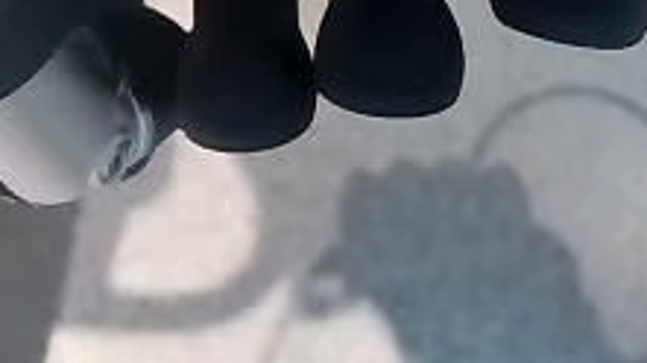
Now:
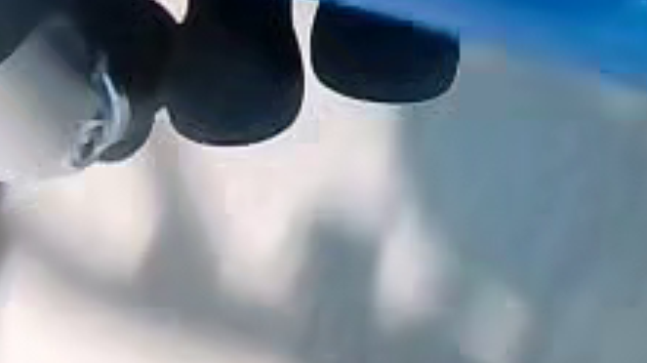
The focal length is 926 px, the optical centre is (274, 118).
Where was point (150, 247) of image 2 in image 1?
out of view
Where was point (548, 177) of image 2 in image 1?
out of view
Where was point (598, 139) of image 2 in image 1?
out of view
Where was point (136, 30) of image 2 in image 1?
on the gripper
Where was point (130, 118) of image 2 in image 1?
on the gripper
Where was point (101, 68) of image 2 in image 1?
on the gripper
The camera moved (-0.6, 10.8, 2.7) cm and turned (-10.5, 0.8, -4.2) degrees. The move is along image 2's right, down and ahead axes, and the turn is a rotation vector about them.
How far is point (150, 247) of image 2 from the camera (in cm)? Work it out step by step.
In image 1: out of view, so can't triangulate
Estimated depth ~ 41.2 cm
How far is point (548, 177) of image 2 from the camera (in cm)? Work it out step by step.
In image 1: out of view, so can't triangulate
Estimated depth ~ 38.0 cm
